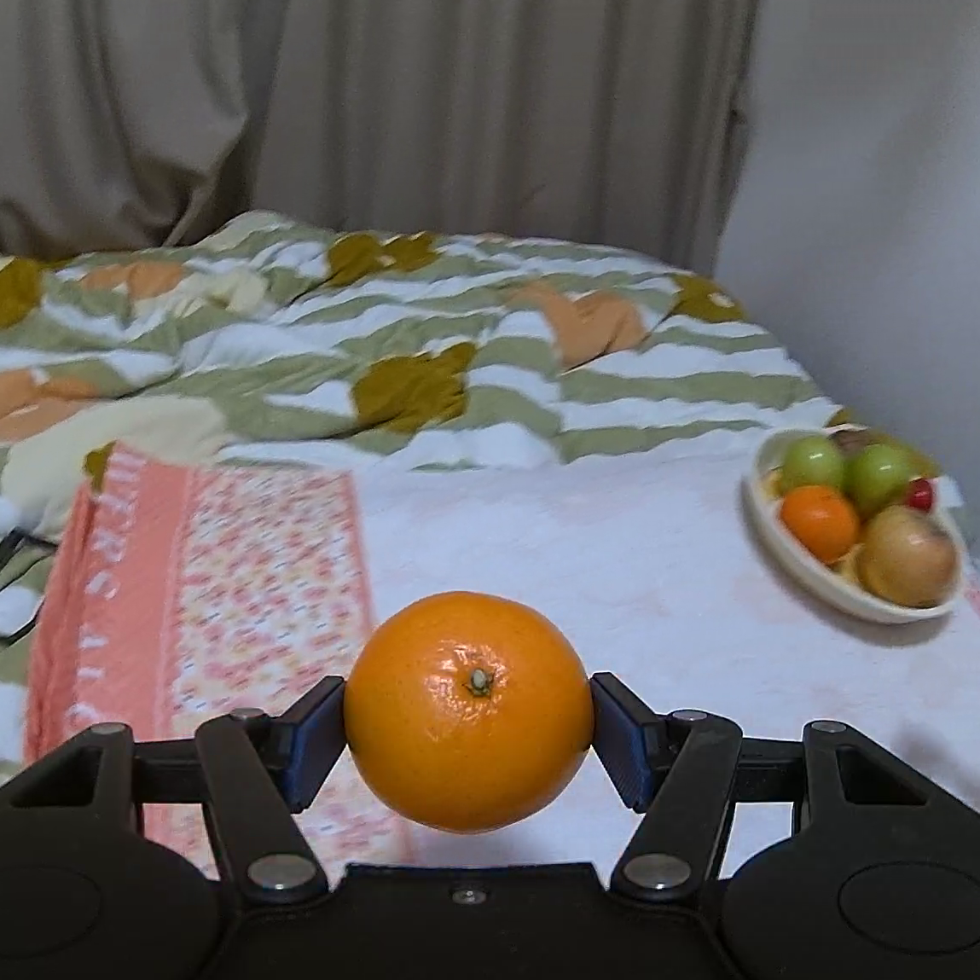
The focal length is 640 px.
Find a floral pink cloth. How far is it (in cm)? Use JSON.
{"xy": [200, 594], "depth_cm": 33.8}
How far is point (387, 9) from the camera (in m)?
0.935
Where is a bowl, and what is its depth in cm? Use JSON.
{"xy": [763, 509], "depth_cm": 38.8}
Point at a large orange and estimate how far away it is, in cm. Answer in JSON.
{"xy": [469, 717], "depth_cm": 12.4}
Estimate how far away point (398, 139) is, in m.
1.174
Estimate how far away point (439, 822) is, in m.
0.130
